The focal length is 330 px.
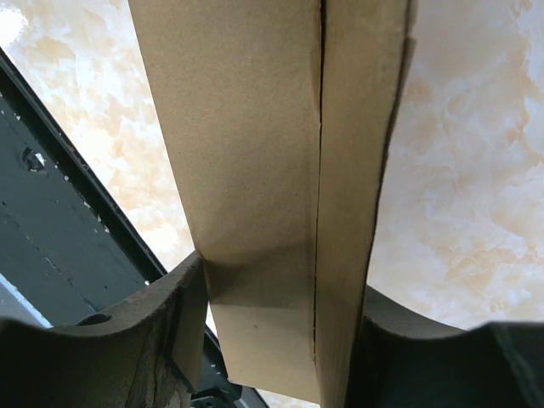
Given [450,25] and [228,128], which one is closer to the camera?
[228,128]

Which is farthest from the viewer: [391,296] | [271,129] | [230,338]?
[391,296]

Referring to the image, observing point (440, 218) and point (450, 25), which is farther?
point (440, 218)

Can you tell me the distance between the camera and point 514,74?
0.560 ft

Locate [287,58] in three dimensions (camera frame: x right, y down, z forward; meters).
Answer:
(0.004, -0.034, 0.075)

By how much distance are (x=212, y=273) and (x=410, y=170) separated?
0.452 ft

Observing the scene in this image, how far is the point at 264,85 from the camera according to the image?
0.079 m

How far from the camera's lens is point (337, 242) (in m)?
0.084

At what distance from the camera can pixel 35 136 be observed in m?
0.224

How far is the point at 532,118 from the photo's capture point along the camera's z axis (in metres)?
0.179

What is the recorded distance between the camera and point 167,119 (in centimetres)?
9.0

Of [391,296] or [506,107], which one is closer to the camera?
[506,107]

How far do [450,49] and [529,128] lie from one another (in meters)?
0.064

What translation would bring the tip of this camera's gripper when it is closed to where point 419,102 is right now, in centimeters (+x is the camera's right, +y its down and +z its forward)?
(8.5, -7.8, 3.4)

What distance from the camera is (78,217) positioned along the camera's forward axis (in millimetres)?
247

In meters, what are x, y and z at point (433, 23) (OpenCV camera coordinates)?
(0.081, -0.092, 0.166)

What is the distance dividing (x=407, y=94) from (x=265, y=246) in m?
0.129

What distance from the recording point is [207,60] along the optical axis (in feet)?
0.260

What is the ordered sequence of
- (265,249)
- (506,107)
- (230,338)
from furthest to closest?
1. (506,107)
2. (230,338)
3. (265,249)

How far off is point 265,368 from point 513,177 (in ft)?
0.582

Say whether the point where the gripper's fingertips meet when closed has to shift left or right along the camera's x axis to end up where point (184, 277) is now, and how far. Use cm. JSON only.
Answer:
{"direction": "left", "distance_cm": 2.3}

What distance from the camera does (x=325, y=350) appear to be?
111 mm

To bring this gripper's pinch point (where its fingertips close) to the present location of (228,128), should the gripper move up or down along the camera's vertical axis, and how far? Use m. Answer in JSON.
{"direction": "up", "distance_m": 0.041}

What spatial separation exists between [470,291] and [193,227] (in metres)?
0.213

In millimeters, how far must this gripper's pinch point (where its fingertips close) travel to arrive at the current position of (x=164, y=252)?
132

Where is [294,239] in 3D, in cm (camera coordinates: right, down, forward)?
(0.7, 1.0, 10.6)

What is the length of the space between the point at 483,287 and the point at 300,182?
20.6cm
